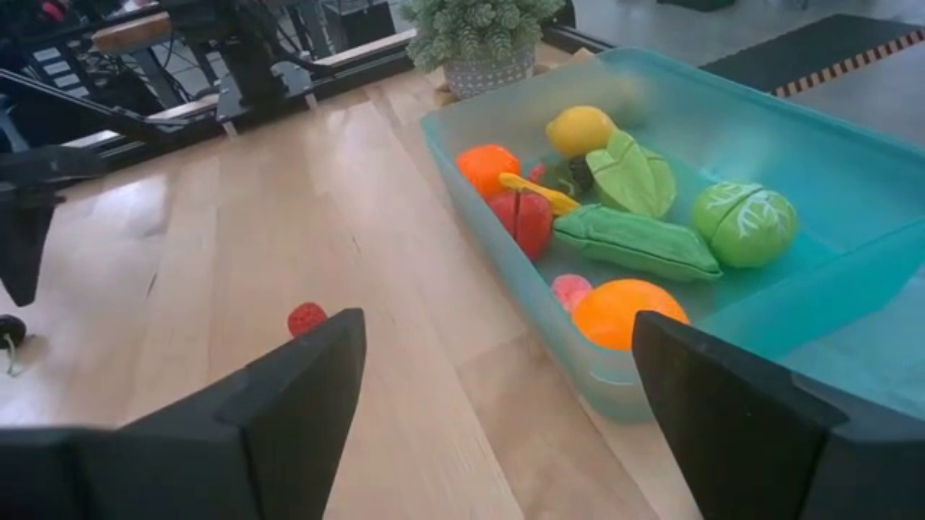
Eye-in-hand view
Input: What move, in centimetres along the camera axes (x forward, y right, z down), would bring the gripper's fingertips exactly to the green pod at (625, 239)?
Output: (16.2, 8.5, -2.9)
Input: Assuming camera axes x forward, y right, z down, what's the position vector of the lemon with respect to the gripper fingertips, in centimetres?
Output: (24.7, 8.0, -11.4)
